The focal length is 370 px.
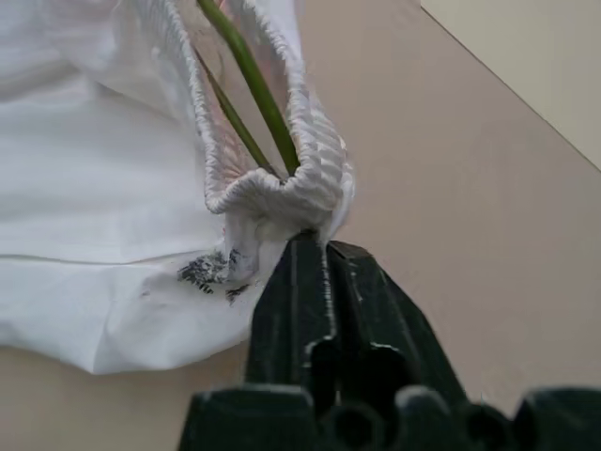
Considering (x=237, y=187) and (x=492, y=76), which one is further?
(x=492, y=76)

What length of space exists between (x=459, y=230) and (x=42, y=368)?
0.758ft

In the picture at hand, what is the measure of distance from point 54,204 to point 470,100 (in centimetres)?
28.6

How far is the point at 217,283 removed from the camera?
0.432 feet

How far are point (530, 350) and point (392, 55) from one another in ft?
0.739

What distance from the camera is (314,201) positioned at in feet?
0.273

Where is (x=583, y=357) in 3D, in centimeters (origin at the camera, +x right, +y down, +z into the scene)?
(16.3, 7.7, 21.5)

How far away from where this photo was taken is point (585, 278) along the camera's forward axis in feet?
0.784

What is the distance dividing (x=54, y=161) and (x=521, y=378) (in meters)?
0.274

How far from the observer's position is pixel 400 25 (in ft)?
1.010

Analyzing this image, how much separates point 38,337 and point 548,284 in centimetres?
27.5

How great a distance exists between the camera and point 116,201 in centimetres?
19.0

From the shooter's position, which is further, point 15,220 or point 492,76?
point 492,76

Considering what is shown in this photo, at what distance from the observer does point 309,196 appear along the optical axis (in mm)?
82

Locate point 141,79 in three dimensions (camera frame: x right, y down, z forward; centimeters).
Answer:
(-8.5, -7.8, 20.0)

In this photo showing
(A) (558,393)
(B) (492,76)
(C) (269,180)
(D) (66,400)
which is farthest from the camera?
(B) (492,76)

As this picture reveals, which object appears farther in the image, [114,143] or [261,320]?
[114,143]

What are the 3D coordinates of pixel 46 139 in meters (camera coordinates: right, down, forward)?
(-0.135, -0.045, 0.197)

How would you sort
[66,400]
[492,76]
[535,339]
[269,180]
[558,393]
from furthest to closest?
1. [492,76]
2. [535,339]
3. [66,400]
4. [269,180]
5. [558,393]

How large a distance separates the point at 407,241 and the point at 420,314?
0.532 feet

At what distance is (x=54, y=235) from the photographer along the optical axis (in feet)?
0.584

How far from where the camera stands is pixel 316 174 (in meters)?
0.080

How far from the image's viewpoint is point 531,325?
0.713ft
